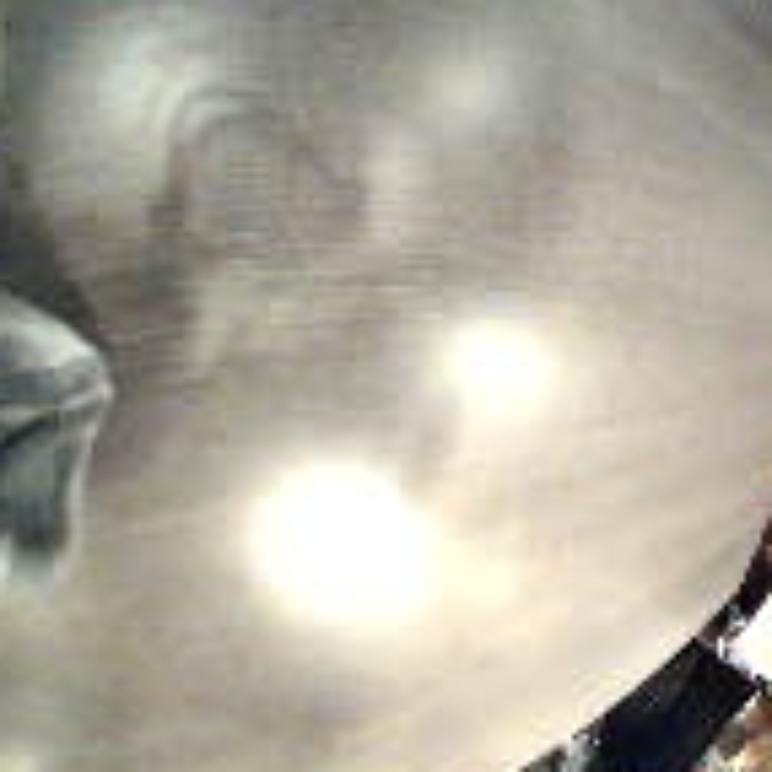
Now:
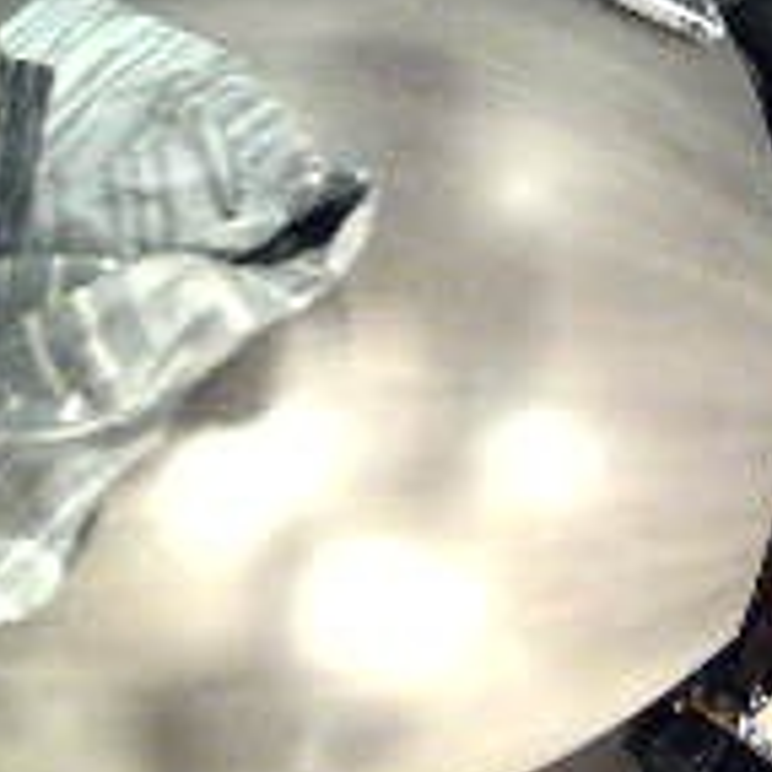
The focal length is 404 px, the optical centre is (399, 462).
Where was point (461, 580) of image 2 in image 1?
[363, 621]
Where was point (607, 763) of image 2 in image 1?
hidden
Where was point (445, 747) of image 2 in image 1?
out of view
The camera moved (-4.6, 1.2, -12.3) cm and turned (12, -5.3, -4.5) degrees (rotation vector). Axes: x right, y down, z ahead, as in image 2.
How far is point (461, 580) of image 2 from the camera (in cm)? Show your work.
Match in image 1: (363, 621)
Lens distortion: small
With the camera's turn undone = (363, 621) rotated by (-12, 5.3, 4.5) degrees = (381, 726)
Parallax in y = 726 - 580 = 146 px
Pixels from centre = 726 - 462 = 264 px
Depth = (focal length * move down - pixels from centre * move ahead) / parallax = (404 * 1.2 - 264 * (-12.3)) / 146 = (484.8 - (-3247.2)) / 146 = 3732 / 146 = 25.6 cm
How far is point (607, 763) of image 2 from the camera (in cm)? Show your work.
Match in image 1: hidden, so can't triangulate
Depth by eye ~ 155.9 cm
